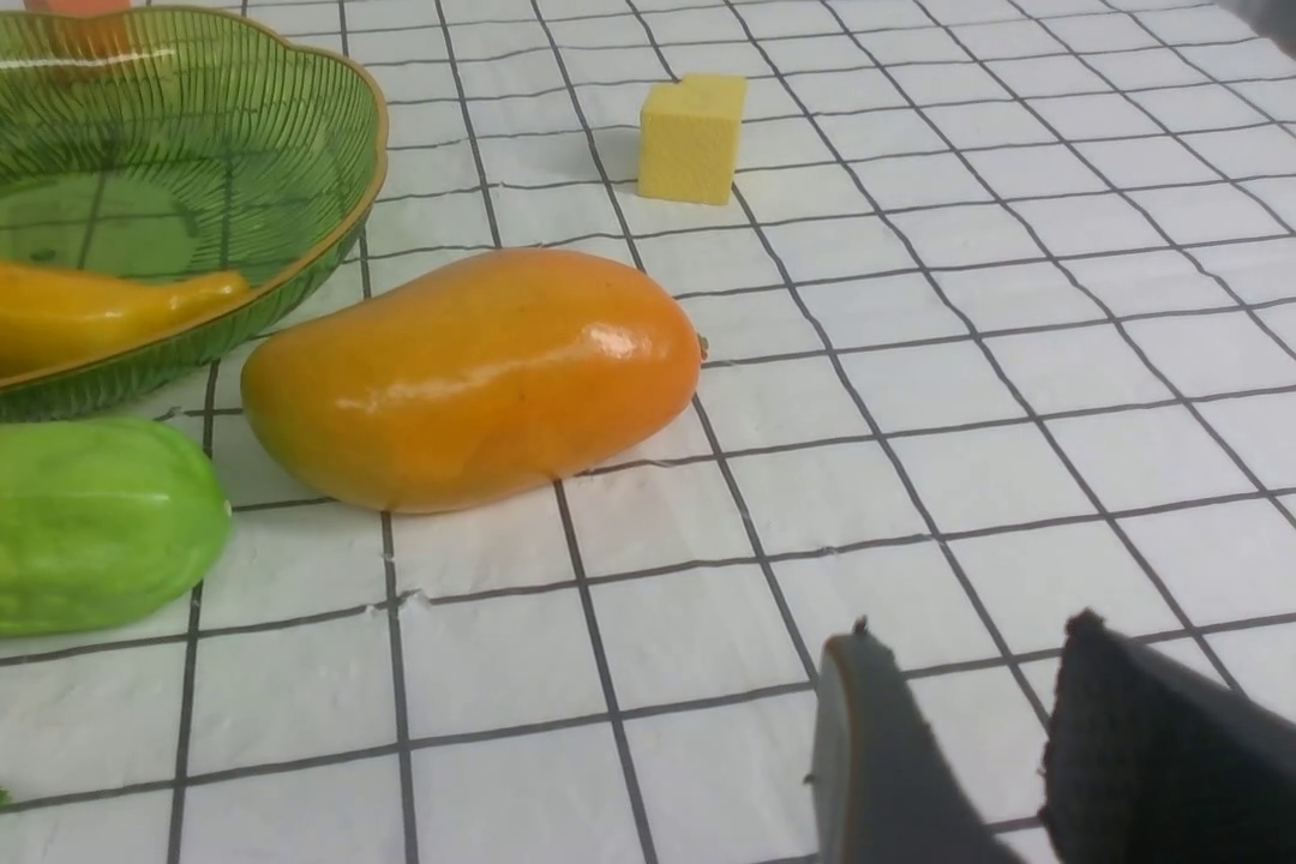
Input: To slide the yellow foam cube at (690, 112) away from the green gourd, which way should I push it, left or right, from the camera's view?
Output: right
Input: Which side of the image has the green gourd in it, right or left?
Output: left
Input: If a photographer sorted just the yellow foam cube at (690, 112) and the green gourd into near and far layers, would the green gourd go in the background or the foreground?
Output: the foreground
